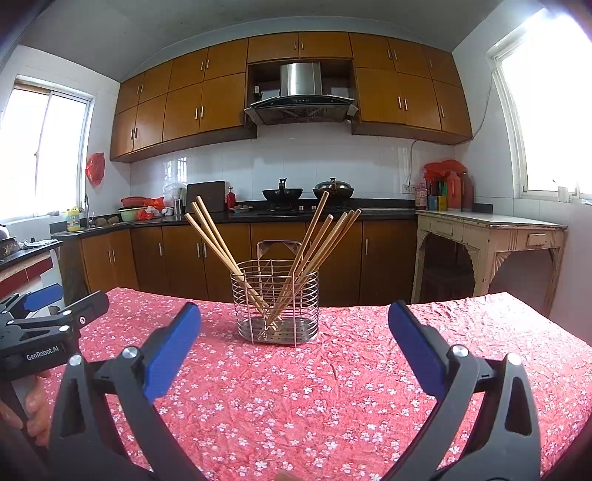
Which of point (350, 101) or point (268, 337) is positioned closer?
point (268, 337)

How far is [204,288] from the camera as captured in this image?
1631 millimetres

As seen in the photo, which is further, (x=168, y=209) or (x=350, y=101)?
(x=168, y=209)

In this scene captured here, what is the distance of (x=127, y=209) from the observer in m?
1.83

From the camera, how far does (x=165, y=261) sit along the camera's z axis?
1618mm

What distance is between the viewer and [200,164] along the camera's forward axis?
2.04 meters

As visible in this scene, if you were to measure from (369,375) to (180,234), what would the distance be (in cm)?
163.4

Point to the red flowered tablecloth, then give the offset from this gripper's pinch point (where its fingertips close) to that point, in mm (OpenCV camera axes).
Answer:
[333, 377], offset (53, 157, 148)

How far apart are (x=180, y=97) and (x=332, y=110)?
1368 millimetres

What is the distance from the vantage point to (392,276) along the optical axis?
150.6 centimetres

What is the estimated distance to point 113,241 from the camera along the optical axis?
1.40m

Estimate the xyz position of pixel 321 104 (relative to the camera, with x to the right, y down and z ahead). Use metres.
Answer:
(0.198, -1.016, 1.469)

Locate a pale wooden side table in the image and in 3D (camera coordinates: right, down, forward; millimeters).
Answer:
(488, 241), at (742, -1, 636)

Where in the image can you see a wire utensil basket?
(276,298)

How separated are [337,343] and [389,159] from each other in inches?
76.88

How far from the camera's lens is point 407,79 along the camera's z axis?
139.4 centimetres

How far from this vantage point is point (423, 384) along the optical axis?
2.62 inches

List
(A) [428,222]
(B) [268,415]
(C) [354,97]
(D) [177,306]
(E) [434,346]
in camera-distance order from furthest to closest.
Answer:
(C) [354,97]
(A) [428,222]
(D) [177,306]
(B) [268,415]
(E) [434,346]

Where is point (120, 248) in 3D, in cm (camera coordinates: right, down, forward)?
(-144.6, 5.5, 147.6)

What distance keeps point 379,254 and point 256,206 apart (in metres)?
1.14
